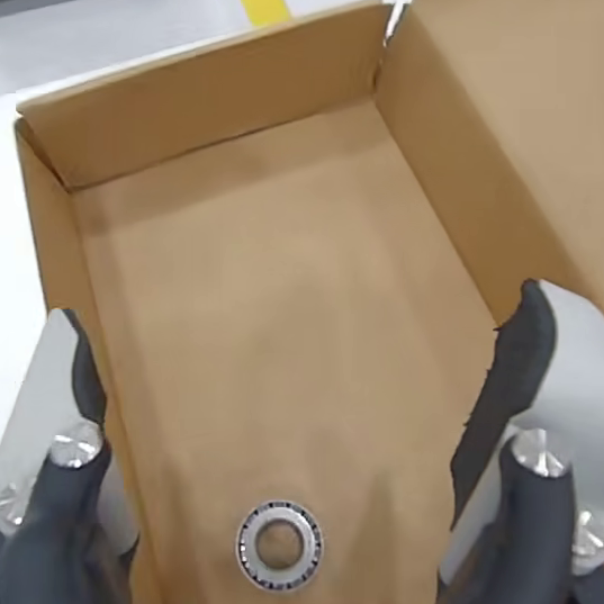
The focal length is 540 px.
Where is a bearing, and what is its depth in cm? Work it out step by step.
Pixel: (282, 543)
Edges: (280, 501), (280, 593)
Size in the image = 593 - 501 = 92 px
Physical size ≈ 3.7 cm
Distance = focal length * physical size / size in the image = 540 * 3.7 / 92 = 21.7 cm
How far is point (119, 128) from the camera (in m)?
0.298
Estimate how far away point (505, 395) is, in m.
0.093
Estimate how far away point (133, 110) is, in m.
0.291
